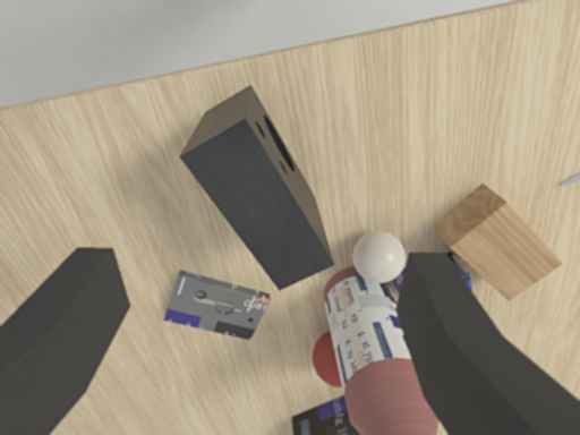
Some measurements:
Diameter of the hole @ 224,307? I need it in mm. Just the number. 20
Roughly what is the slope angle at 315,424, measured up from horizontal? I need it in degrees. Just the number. 90
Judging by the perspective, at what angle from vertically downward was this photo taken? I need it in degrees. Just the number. 30
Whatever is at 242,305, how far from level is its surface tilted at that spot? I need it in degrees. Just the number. 0
